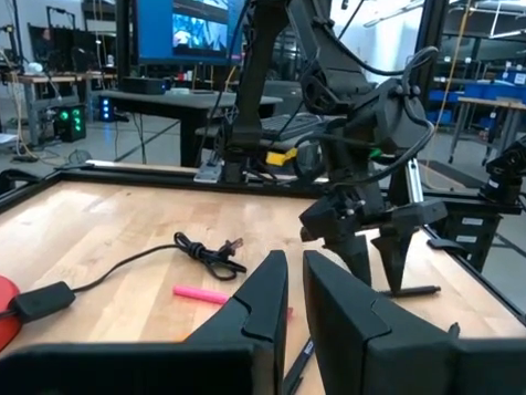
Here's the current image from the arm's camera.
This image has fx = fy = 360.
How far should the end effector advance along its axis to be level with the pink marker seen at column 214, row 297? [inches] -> Approx. 9.8 inches
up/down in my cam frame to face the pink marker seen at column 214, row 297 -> Down
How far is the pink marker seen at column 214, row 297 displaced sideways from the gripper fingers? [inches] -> 2.4 inches to the left
